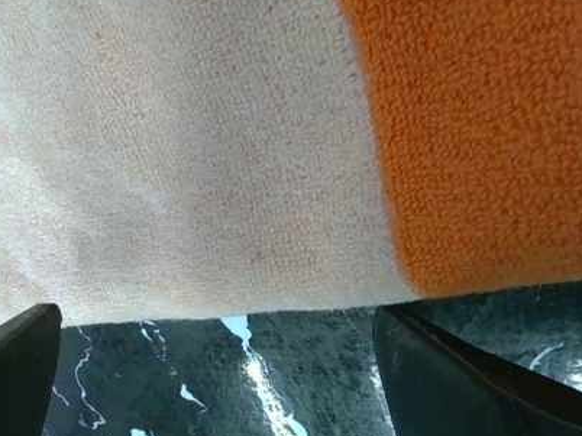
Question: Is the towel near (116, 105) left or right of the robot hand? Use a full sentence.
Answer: To line up with the towel near (116, 105), the gripper must shift left.

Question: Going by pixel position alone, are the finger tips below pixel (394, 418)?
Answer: No.

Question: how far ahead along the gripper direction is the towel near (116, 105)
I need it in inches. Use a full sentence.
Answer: In the pointing direction, the distance still to close between the jaws and the towel near (116, 105) is 1.4 inches.

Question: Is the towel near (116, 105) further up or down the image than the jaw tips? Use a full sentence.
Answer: The towel near (116, 105) is further up in the image.

